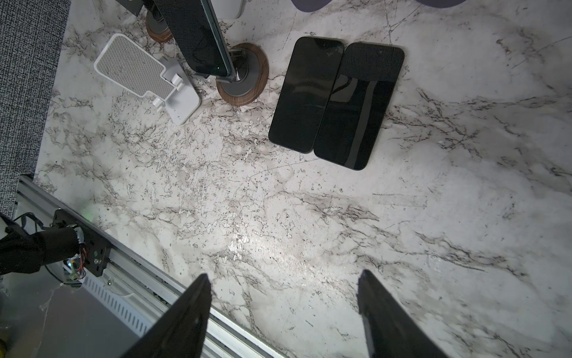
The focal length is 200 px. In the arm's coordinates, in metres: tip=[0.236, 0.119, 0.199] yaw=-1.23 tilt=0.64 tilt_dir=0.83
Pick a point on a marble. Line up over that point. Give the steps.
Marble: at (451, 217)
Spot straight below the gripper: (321, 223)
Offset right in the picture: about 0.145 m
Offset up in the picture: about 0.013 m
Picture right, in the arm's axes = (cos(yaw), sin(yaw)) = (cos(-1.23), sin(-1.23)) = (0.334, -0.942)
Picture up, in the arm's axes = (-sin(yaw), cos(yaw)) = (0.942, 0.334)
Move = offset right * picture right + offset up * picture up = 0.145 * (0.334, -0.942) + 0.013 * (0.942, 0.334) = (0.061, -0.132) m
Target = tip + move = (0.236, 0.119) + (0.061, -0.132) = (0.297, -0.013) m
Distance to move = sqrt(0.061^2 + (-0.132)^2) = 0.145 m
Lined up before the move (within 0.02 m)? 0.145 >= 0.02, so no
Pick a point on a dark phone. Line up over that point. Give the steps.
Dark phone: at (185, 15)
Spot straight below the gripper: (321, 223)
Offset right in the picture: about -0.126 m
Offset up in the picture: about 0.221 m
Picture right, in the arm's axes = (cos(yaw), sin(yaw)) = (cos(-1.23), sin(-1.23)) = (0.334, -0.942)
Picture up, in the arm's axes = (-sin(yaw), cos(yaw)) = (0.942, 0.334)
Move = offset right * picture right + offset up * picture up = -0.126 * (0.334, -0.942) + 0.221 * (0.942, 0.334) = (0.166, 0.193) m
Target = tip + move = (0.236, 0.119) + (0.166, 0.193) = (0.402, 0.312) m
Distance to move = sqrt(0.166^2 + 0.193^2) = 0.255 m
Lined up before the move (within 0.02 m)? 0.255 >= 0.02, so no
